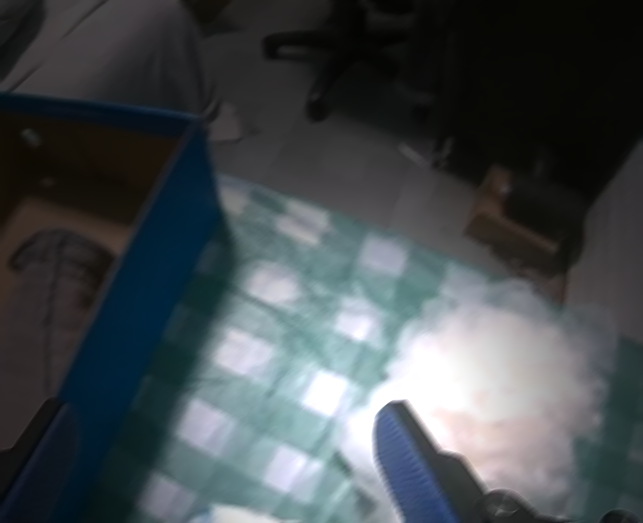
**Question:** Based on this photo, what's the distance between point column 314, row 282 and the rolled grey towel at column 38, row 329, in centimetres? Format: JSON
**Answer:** {"estimate_cm": 20.6}

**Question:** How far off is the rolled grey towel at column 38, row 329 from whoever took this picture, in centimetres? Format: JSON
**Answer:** {"estimate_cm": 25.7}

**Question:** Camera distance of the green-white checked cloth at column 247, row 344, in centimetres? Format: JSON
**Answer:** {"estimate_cm": 33.2}

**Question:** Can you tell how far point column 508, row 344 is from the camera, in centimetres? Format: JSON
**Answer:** {"estimate_cm": 22.7}

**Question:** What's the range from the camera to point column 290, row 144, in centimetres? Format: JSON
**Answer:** {"estimate_cm": 134.2}

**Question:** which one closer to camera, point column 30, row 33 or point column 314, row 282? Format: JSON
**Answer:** {"estimate": "point column 314, row 282"}

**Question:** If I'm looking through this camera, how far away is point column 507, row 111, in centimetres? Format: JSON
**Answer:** {"estimate_cm": 102.1}

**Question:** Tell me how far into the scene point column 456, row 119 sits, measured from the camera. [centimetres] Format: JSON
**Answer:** {"estimate_cm": 112.5}

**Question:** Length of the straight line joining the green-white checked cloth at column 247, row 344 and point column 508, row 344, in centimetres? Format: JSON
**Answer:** {"estimate_cm": 18.8}

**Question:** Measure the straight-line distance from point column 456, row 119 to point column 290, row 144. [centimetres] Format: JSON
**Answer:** {"estimate_cm": 49.4}

